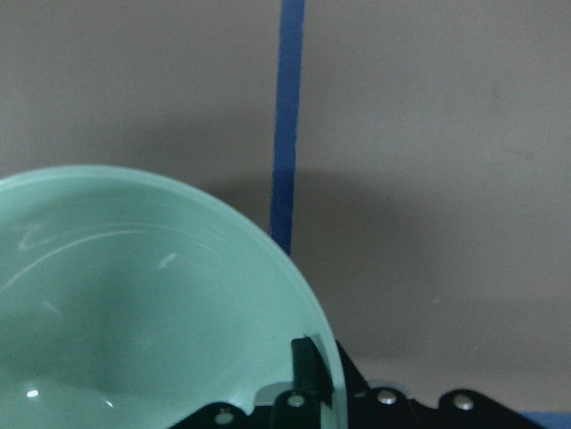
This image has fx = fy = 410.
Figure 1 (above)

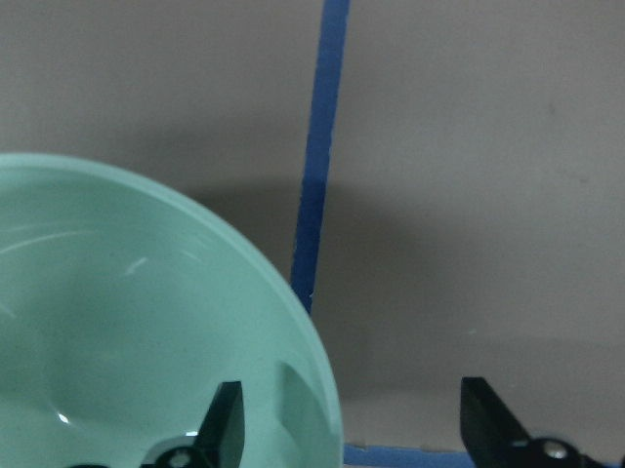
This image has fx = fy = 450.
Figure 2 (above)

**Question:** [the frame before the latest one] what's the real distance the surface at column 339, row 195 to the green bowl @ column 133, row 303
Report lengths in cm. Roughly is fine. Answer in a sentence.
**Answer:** distance from the surface at column 339, row 195 to the green bowl @ column 133, row 303 is roughly 10 cm

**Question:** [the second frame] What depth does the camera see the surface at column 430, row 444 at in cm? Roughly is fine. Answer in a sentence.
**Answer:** In camera coordinates, the surface at column 430, row 444 has a depth of 20 cm.

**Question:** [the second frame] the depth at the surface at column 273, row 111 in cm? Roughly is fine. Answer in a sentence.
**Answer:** Measured from the camera, the surface at column 273, row 111 is 18 cm away.

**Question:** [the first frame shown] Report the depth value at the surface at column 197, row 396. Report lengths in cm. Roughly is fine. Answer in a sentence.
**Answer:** The range from the camera to the surface at column 197, row 396 is 18 cm.

